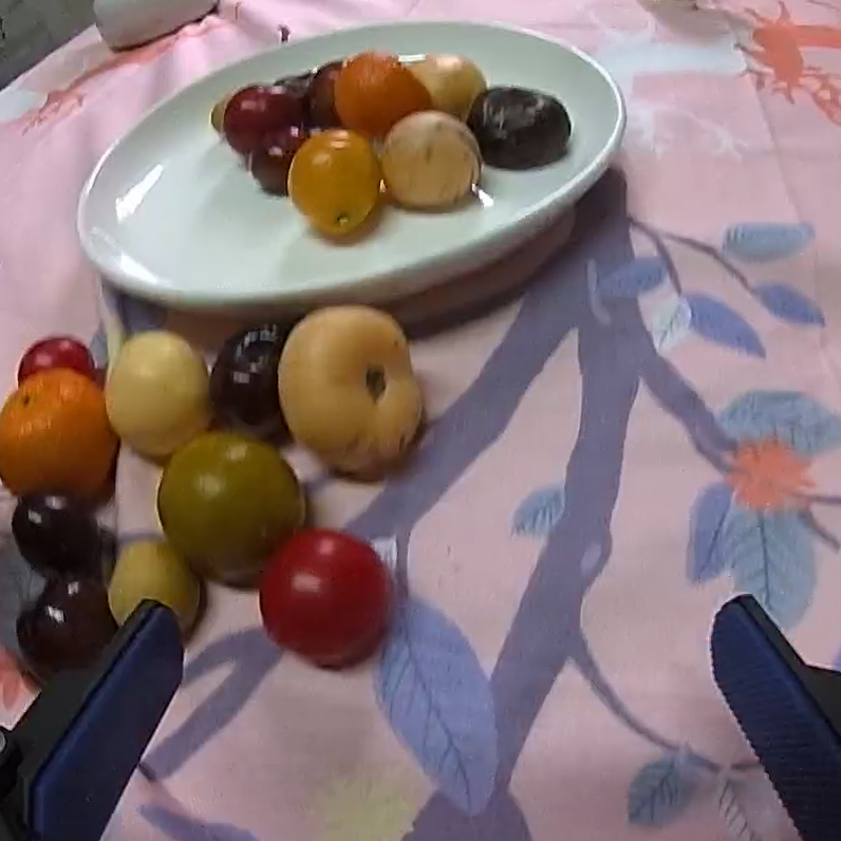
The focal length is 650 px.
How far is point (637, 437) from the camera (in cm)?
18.7
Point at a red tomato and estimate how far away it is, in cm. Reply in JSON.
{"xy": [325, 596], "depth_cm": 14.4}
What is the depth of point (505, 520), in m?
0.176
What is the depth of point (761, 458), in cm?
17.5
